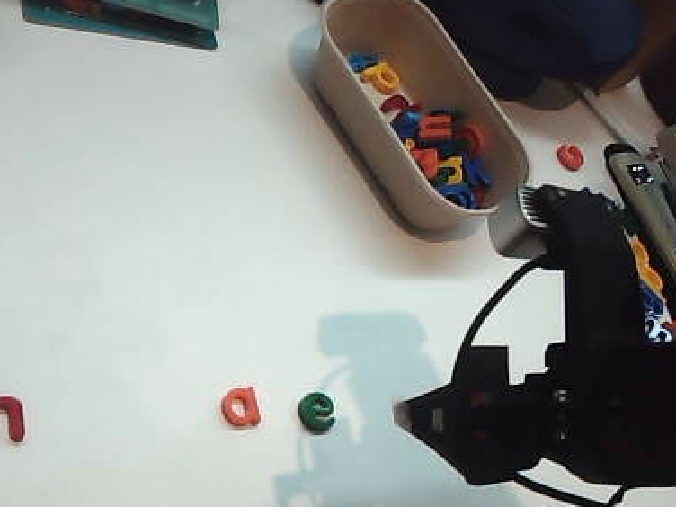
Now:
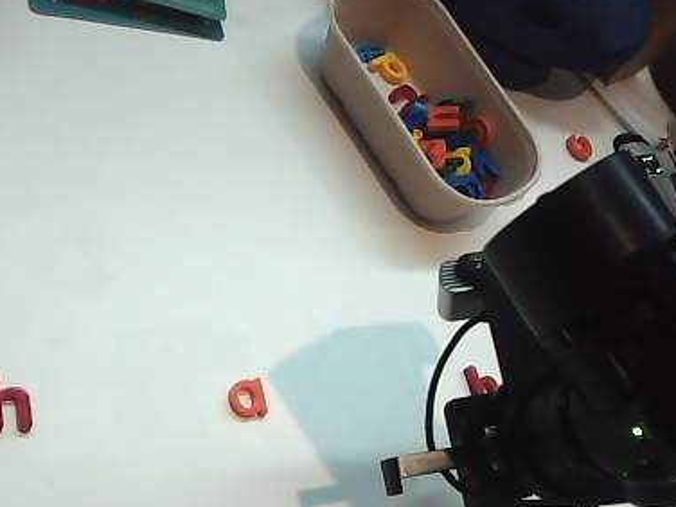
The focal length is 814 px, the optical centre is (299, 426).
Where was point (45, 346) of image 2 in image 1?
[39, 354]
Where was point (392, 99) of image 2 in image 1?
[385, 109]
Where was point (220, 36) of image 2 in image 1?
[213, 46]
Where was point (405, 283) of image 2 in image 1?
[396, 292]
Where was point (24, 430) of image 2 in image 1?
[16, 439]
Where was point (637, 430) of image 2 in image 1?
moved
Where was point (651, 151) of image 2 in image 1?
[642, 161]
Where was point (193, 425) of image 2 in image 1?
[186, 433]
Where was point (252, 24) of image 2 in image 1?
[246, 34]
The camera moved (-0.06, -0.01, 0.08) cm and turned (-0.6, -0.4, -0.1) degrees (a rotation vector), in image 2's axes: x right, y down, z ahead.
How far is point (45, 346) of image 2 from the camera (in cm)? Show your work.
Same point in image 1: (39, 354)
Lens distortion: small
Corrected for the turn = (39, 354) rotated by (0.6, 0.4, 0.1) degrees = (45, 345)
Parallax in y = 345 - 346 = -1 px, too small to triangulate
Depth by eye: about 43.3 cm
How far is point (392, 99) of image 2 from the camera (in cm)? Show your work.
Same point in image 1: (385, 109)
Lens distortion: small
Corrected for the turn = (385, 109) rotated by (0.6, 0.4, 0.1) degrees = (392, 99)
Parallax in x = 392 - 392 = 0 px, too small to triangulate
Depth by eye: about 60.3 cm
